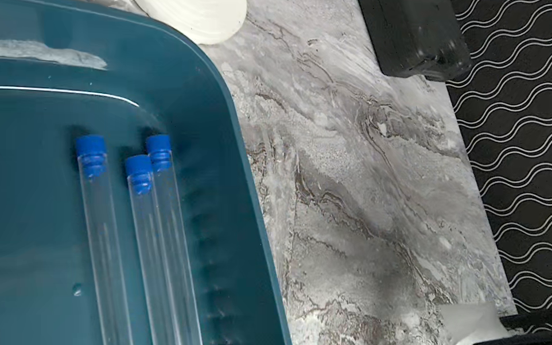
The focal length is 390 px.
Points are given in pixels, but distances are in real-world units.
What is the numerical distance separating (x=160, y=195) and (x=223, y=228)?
4.7 cm

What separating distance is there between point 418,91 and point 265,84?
0.359 metres

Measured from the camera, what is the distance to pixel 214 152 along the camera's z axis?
241 millimetres

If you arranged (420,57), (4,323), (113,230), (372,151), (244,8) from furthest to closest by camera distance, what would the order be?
(420,57) → (372,151) → (244,8) → (113,230) → (4,323)

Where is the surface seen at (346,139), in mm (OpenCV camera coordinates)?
(80, -36, 435)

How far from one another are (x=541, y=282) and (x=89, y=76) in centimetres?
75.9

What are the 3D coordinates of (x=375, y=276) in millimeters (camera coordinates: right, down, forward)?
(104, 100, 402)

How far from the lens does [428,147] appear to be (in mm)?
589

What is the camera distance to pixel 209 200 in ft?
0.812

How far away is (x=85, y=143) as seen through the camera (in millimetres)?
220

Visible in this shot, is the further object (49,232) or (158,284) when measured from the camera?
(158,284)

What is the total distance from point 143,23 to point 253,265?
0.454 ft

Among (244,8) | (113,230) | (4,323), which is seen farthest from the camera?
(244,8)

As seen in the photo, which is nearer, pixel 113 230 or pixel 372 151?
pixel 113 230

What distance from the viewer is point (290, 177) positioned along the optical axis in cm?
35.3

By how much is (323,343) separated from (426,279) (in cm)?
20.8

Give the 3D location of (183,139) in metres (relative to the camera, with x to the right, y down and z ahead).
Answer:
(-0.061, -0.021, 0.257)

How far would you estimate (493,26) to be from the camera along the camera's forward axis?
72.0 centimetres

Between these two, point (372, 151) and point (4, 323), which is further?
point (372, 151)

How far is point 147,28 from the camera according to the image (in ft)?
0.682

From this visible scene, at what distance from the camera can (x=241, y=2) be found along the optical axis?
0.355 meters

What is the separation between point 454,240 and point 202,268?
437mm

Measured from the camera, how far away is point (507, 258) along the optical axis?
0.705 m
